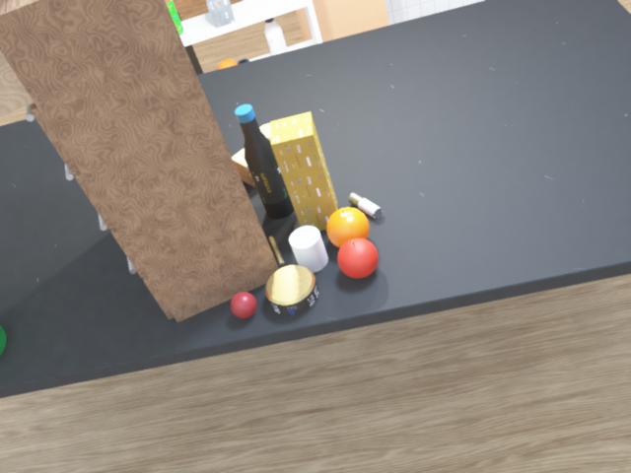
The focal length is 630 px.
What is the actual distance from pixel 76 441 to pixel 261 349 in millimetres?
569

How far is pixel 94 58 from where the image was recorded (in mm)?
757

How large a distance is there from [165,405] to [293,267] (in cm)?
90.9

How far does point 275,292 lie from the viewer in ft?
3.33

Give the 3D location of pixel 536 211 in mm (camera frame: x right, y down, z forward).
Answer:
(371, -42, 1047)

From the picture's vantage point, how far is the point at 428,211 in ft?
3.64

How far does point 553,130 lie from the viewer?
1181 millimetres

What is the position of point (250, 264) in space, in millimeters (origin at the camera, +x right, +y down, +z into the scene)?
(-108, 47, 1045)

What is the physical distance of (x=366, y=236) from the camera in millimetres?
1064

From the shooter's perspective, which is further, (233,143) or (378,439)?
(378,439)

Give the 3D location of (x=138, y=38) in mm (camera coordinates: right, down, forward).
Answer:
(-215, -240, 760)

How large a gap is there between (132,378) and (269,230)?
0.92m

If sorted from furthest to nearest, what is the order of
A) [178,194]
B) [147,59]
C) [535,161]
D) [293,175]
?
[535,161] → [293,175] → [178,194] → [147,59]

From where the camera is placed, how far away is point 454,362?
63.96 inches

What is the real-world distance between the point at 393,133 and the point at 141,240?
0.59m

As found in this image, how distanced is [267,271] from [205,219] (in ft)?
0.54

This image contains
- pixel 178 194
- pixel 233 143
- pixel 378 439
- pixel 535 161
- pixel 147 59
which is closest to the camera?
pixel 147 59

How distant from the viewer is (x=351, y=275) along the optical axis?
101.6cm

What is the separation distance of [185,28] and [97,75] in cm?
132.9

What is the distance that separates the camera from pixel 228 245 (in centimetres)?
100.4

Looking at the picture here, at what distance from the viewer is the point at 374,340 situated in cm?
173.4

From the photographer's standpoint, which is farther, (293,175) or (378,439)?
(378,439)
